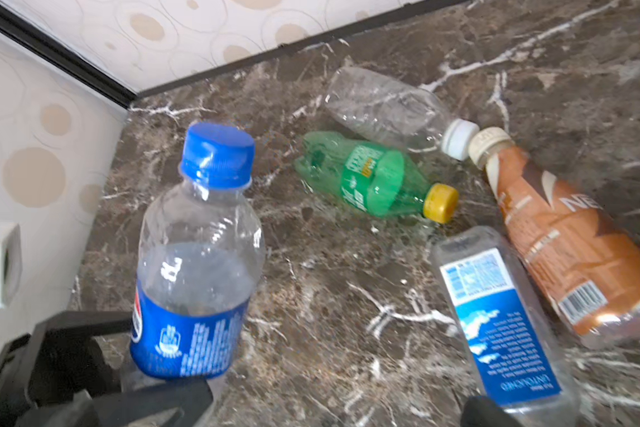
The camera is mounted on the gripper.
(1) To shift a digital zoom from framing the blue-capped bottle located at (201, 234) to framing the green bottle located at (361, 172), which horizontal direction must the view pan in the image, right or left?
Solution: right
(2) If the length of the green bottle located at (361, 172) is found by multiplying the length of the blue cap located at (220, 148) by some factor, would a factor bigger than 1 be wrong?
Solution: no
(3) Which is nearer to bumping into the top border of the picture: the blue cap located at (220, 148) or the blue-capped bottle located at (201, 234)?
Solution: the blue cap
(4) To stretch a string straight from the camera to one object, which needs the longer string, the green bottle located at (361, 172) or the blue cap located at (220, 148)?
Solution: the green bottle
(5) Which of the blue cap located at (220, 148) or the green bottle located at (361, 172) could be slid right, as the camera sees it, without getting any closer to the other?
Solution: the green bottle
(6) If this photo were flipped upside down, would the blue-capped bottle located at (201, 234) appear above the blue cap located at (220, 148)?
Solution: yes
